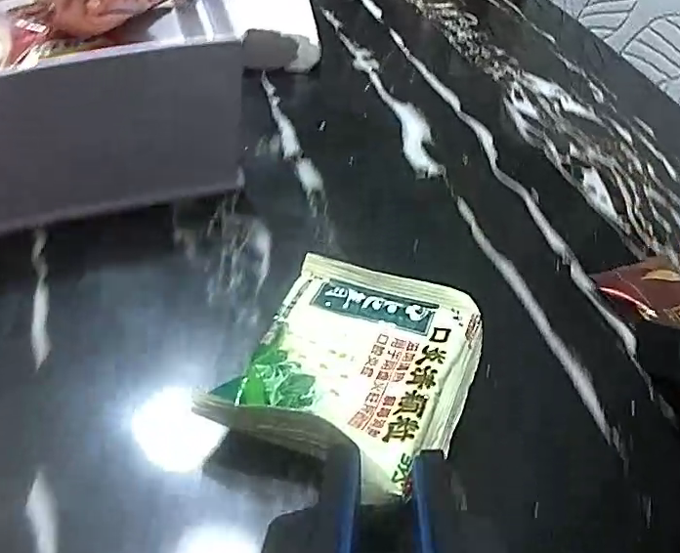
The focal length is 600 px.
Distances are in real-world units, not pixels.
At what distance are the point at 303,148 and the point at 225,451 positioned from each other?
12.6 cm

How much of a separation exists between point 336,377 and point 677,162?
0.235 metres

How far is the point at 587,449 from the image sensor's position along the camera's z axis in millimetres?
152

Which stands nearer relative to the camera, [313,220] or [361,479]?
[361,479]

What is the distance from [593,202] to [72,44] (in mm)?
240

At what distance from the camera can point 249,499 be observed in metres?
0.133

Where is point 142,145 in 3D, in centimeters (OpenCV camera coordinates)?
(-6.2, -4.1, 17.8)

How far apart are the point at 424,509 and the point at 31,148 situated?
0.149 m

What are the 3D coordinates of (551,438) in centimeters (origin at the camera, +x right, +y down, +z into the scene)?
(5.8, 4.4, 15.3)

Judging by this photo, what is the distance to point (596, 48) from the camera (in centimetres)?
36.2

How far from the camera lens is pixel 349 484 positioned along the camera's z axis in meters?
0.103

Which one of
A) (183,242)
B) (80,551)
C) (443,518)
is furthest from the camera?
(183,242)

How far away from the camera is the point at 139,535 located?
0.402 ft

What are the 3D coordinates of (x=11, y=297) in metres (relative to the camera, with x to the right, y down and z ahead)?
(-0.100, 0.005, 0.162)

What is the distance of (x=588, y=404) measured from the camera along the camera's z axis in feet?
0.534

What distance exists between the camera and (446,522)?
0.091m

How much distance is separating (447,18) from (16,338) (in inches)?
11.92

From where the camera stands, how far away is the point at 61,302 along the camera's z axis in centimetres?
16.3

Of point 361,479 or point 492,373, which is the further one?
point 492,373

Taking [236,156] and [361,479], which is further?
[236,156]

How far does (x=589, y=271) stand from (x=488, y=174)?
5.8 cm

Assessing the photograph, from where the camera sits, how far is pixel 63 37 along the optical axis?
242mm

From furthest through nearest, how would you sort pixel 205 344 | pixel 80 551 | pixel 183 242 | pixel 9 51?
1. pixel 9 51
2. pixel 183 242
3. pixel 205 344
4. pixel 80 551
